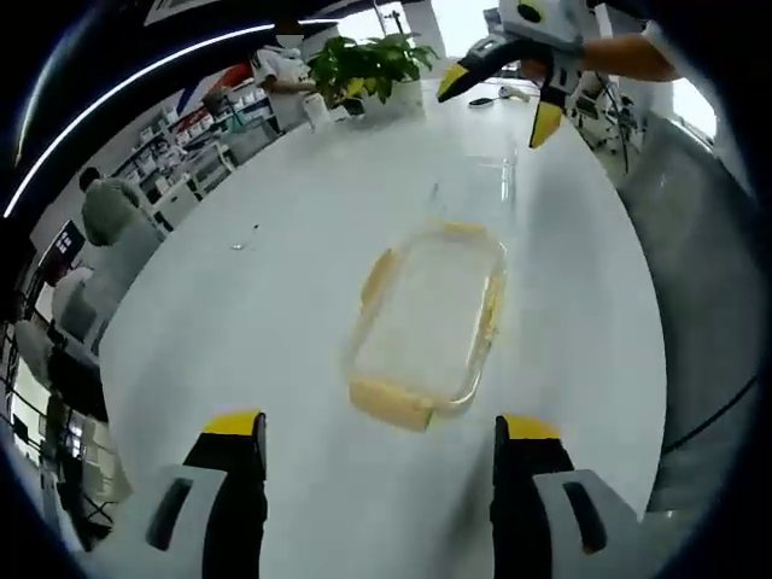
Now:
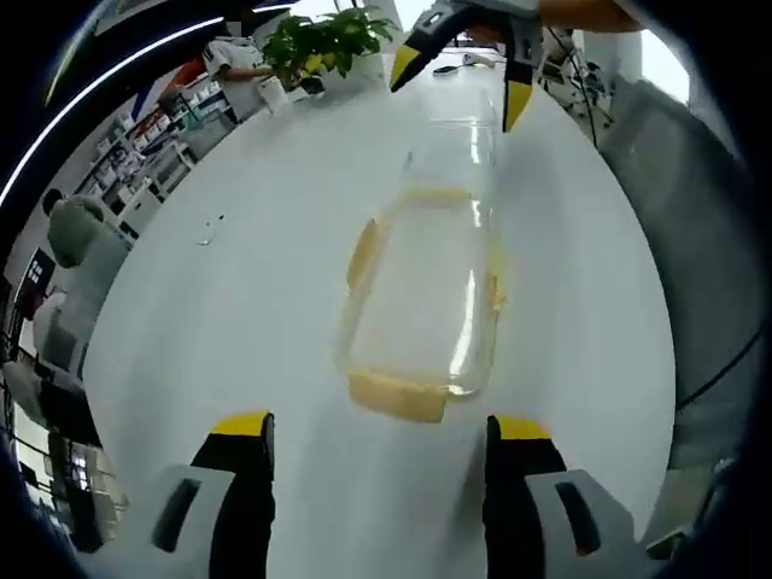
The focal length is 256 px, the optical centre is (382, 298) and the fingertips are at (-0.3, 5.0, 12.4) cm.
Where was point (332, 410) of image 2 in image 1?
[336, 413]
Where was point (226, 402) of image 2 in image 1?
[232, 399]
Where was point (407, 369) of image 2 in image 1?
[404, 381]
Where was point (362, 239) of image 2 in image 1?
[378, 265]
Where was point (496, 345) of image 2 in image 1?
[484, 369]
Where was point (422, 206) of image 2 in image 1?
[440, 240]
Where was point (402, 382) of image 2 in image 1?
[397, 393]
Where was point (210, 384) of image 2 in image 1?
[224, 379]
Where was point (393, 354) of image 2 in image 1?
[394, 368]
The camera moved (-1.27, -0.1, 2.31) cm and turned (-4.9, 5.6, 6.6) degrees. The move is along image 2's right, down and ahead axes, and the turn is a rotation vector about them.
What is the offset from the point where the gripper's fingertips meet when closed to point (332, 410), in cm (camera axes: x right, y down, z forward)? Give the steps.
Same point in image 1: (336, 413)
Lens distortion: too large to triangulate
Depth ~ 16.4 cm
Right of the camera ~ -3.5 cm
Down from the camera ~ 7.8 cm
Offset = (right, down, depth) - fingertips = (-3.5, 7.8, 16.4) - (-0.3, 5.0, 12.4) = (-3.2, 2.8, 4.0) cm
Would closing now pinch that exact spot? no
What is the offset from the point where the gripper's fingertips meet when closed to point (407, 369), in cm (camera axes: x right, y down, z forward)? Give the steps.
Same point in image 1: (404, 381)
Lens distortion: small
Without the rotation = (404, 381) rotated by (4.9, -5.6, -6.6) degrees = (387, 356)
Shift in x = 387 - 407 = -20 px
Pixels from centre = 387 - 382 = 5 px
Depth = (focal length * move right - pixels from centre * move ahead) / shift = (256 * (-1.27) - 5 * 2.31) / (-20) = (-325.12 - 11.55) / (-20) = -336.67 / (-20) = 16.8 cm
Right of the camera = (x - centre x) * depth / focal length = (407 - 382) * 16.8 / 256 = 1.6 cm
Down from the camera = (y - centre y) * depth / focal length = (369 - 298) * 16.8 / 256 = 4.7 cm
Offset = (right, down, depth) - fingertips = (1.6, 4.7, 16.8) - (-0.3, 5.0, 12.4) = (1.9, -0.3, 4.4) cm
Would closing now pinch that exact spot? no
